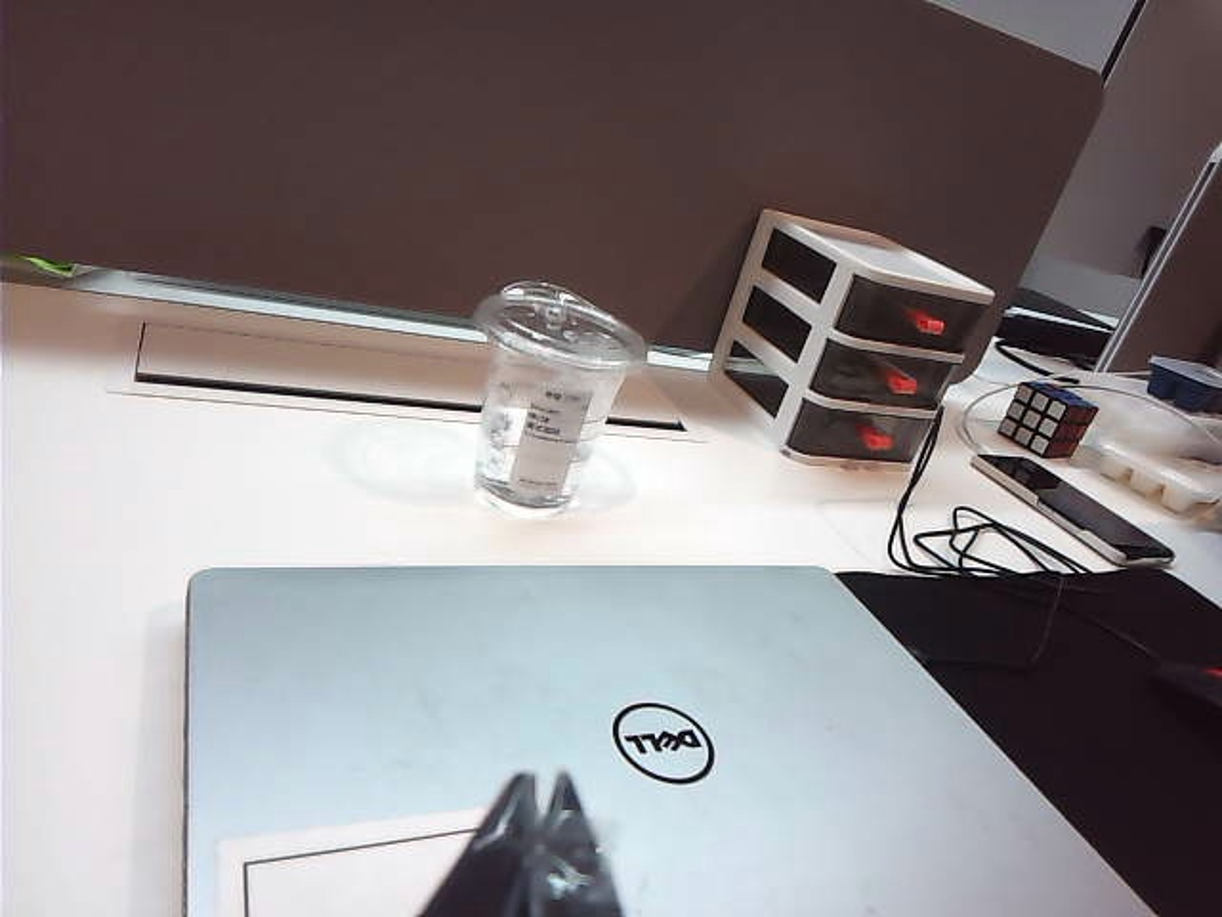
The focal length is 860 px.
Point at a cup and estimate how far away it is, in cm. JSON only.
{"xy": [562, 354], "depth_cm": 43.6}
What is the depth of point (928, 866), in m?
0.31
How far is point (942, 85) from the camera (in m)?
0.74
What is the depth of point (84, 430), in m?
0.44
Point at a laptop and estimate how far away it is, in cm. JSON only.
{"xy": [766, 759], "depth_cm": 33.7}
